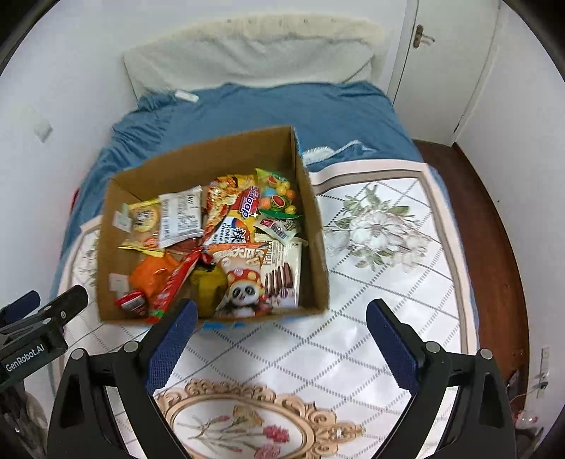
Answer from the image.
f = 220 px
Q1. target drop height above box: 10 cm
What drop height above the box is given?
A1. The given drop height above the box is 10 cm.

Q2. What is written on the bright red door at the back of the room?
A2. The door is white, not red.

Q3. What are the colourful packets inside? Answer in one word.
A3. Box

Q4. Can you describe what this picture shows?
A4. An open cardboard box full of colourful packets sits on a patterned white cover in a room with blue fabric, a white pillow and a white door behind it, with black gripper parts in the foreground.

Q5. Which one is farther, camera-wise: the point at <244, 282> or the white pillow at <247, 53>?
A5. the white pillow

